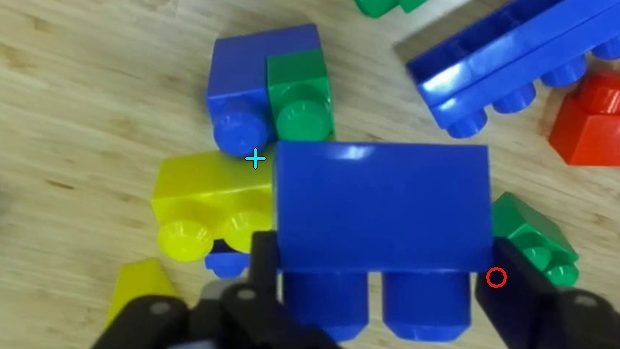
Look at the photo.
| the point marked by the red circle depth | 15 cm. |
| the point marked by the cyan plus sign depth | 27 cm. |
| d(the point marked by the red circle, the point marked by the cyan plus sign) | 15 cm. |
